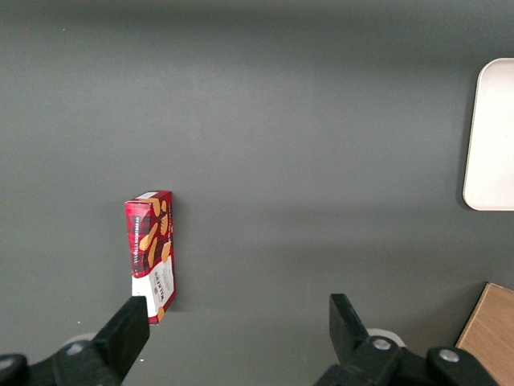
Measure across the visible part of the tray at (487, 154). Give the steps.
Real span ≈ 25.4 cm
Endpoints: (487, 63), (487, 211)
Span in pixels = 211 - 63 = 148 px
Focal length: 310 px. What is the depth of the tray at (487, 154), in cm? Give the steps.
Depth = focal length · real span / span in pixels = 310 · 25.4 / 148 = 53.2 cm
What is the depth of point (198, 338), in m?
0.593
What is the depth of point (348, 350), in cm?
10.7
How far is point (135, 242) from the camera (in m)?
0.460
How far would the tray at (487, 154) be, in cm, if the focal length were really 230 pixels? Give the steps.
Depth = focal length · real span / span in pixels = 230 · 25.4 / 148 = 39.5 cm
